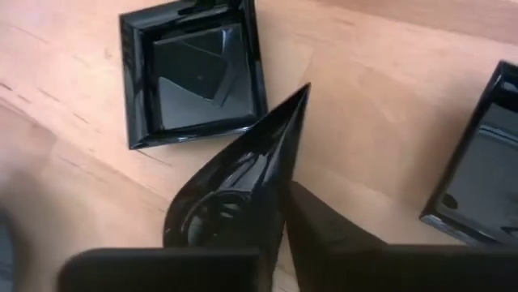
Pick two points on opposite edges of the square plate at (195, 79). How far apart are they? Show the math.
True size ≈ 6.3 cm
Edges: (124, 79), (261, 61)
Apparent size = √((261 − 124)² + (79 − 61)²) = 138 px
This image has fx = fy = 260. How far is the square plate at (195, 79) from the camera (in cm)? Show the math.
Distance from the camera = focal length × true size / apparent size = 260 × 6.3 / 138 = 11.9 cm
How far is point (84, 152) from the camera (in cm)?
14.1
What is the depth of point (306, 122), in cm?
12.4
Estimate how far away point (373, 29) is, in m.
0.122
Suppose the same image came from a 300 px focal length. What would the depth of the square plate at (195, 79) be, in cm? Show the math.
Distance from the camera = focal length × true size / apparent size = 300 × 6.3 / 138 = 13.7 cm
